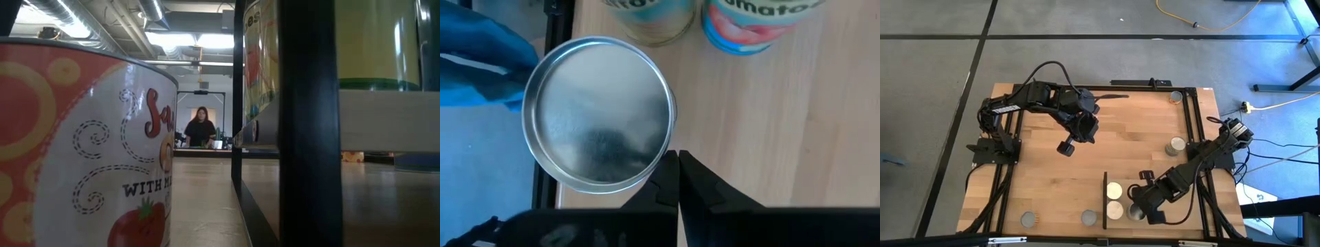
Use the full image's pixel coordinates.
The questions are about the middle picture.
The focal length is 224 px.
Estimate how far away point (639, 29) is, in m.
0.14
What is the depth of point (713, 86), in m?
0.18
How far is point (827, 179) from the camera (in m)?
0.22
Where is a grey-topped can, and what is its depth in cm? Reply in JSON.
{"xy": [599, 112], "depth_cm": 10.6}
